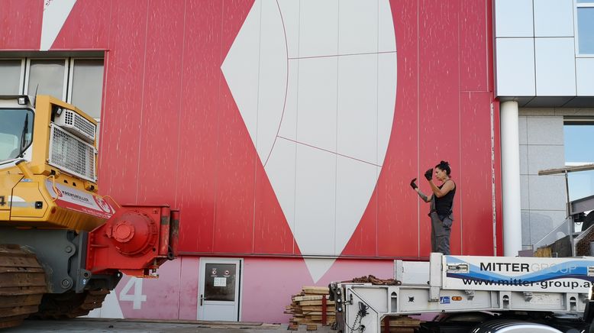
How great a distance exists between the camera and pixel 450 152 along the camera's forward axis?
1266 cm

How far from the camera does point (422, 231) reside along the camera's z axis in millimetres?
12391

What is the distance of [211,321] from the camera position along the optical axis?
10117mm

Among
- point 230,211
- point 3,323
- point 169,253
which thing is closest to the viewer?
point 3,323

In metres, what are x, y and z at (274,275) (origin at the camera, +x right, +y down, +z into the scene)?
(-0.50, 2.43, 12.55)

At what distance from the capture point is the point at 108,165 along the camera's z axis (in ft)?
42.8

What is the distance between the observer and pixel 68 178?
26.8 feet

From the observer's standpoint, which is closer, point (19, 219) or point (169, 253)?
point (19, 219)

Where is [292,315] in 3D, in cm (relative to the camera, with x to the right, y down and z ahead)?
(-8, 292, 1101)

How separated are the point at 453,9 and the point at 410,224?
5113mm

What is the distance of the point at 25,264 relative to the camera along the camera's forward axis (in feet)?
23.9

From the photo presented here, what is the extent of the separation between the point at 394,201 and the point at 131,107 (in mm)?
6484

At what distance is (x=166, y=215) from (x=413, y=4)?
8010 mm

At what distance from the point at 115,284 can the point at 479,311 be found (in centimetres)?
583

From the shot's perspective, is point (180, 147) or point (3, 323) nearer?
point (3, 323)

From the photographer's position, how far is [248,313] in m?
12.5

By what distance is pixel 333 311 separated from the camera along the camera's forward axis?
10086 mm

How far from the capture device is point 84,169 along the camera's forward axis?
345 inches

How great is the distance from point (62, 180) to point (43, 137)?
2.35 ft

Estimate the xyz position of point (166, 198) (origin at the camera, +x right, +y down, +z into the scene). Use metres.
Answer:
(-2.99, 0.74, 12.82)

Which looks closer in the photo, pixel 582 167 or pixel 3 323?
pixel 3 323

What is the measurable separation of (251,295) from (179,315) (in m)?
1.66

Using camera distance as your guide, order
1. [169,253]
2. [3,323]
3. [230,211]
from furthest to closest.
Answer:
[230,211] → [169,253] → [3,323]
